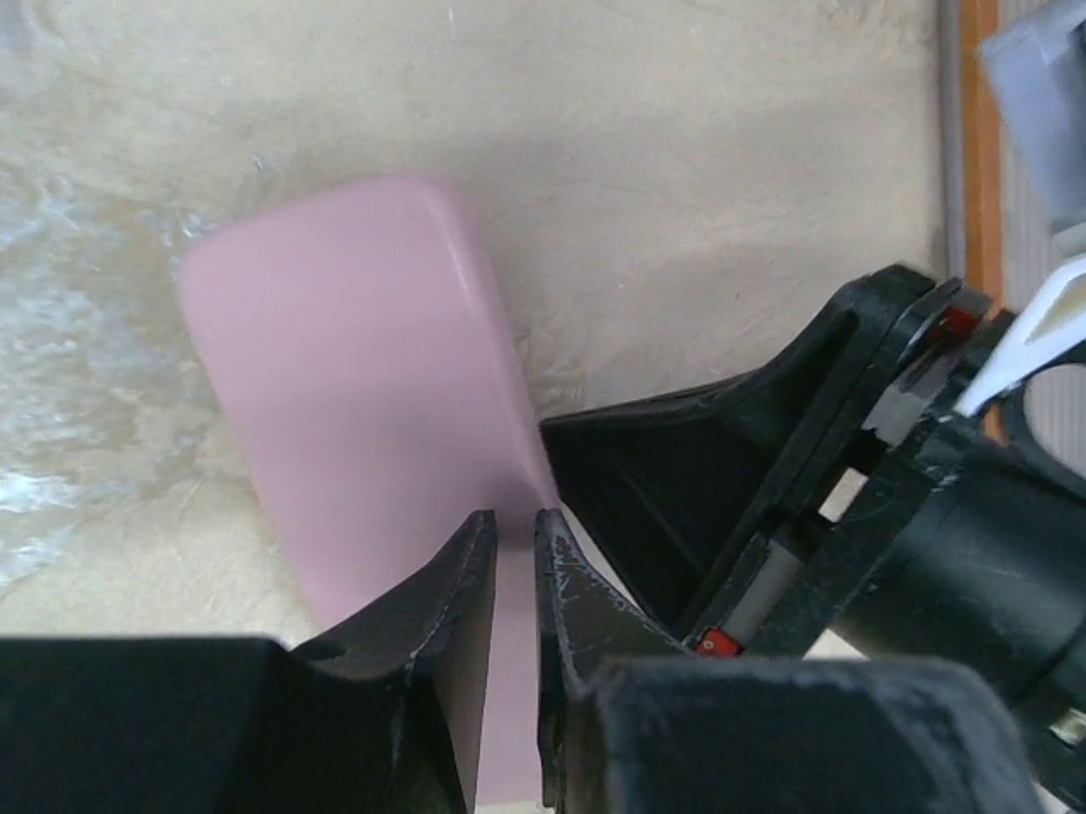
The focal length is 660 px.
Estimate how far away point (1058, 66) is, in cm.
10.4
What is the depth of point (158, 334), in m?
0.168
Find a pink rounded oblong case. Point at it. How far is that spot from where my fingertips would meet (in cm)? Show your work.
Where the fingertips would meet: at (515, 524), depth ~ 14.8 cm
Pink rounded oblong case: at (345, 317), depth ~ 14.2 cm
Forward = object depth - fingertip depth = 14.2 - 14.8 = -0.6 cm
Right of the fingertips ~ -3.6 cm
Down from the fingertips ~ -4.5 cm
Total distance = sqrt(forward**2 + right**2 + down**2) = sqrt((-0.6)**2 + (-3.6)**2 + (-4.5)**2) = 5.8 cm
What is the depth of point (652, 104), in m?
0.236
